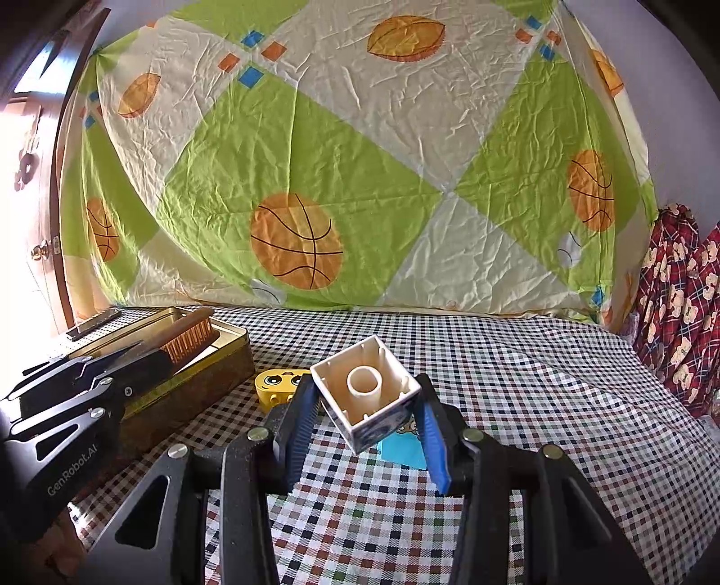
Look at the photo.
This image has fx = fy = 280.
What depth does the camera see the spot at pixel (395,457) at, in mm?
187 millimetres.
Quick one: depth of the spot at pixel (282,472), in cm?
I'd estimate 6.5 centimetres.
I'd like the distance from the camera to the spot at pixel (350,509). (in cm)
Roughly 14.9 centimetres.
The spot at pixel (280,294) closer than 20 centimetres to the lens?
No
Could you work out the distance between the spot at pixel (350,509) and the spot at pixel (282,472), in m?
It comes to 0.122 metres.
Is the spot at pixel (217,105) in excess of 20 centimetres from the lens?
Yes
